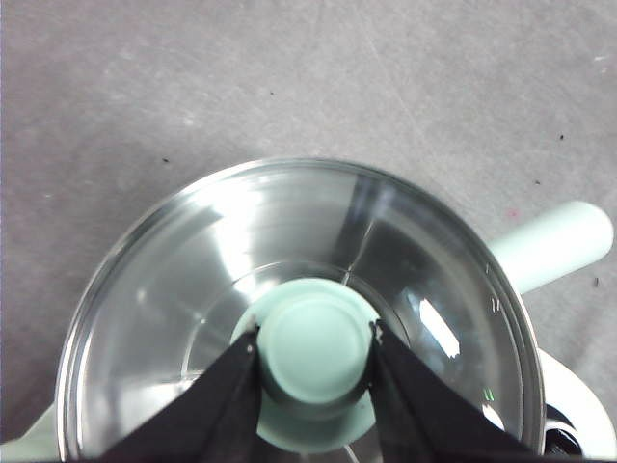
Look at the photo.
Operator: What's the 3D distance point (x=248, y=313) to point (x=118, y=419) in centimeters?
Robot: 6.8 centimeters
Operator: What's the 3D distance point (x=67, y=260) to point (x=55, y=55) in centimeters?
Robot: 18.3 centimeters
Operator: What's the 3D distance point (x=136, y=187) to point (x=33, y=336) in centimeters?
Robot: 12.0 centimeters
